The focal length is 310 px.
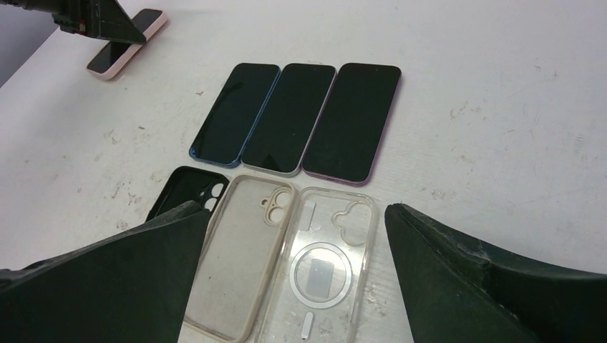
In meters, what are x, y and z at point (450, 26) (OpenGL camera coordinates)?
(0.175, 0.170, -0.361)

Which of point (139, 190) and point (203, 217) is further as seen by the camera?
point (139, 190)

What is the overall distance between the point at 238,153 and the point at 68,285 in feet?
0.940

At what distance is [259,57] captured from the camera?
1.388ft

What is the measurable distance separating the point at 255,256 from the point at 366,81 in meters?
0.220

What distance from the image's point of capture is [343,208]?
291mm

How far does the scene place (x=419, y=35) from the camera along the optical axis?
36.6 centimetres

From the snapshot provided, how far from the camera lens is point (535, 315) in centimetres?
5.7

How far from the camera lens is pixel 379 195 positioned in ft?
0.945

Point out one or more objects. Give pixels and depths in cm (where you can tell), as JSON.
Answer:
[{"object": "beige case", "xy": [243, 257], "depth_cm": 29.1}, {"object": "clear case", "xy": [326, 264]}]

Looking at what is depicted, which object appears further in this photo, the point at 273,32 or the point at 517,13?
the point at 273,32

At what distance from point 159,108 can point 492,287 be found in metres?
0.448

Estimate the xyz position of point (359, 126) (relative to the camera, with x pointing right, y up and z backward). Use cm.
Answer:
(6.0, 4.6, -32.0)

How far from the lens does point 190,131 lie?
0.392 metres

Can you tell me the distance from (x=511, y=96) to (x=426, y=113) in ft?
0.263

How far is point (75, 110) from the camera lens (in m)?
0.480

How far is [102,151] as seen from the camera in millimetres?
420

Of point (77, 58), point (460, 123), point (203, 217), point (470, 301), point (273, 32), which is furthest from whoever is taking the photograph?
point (77, 58)
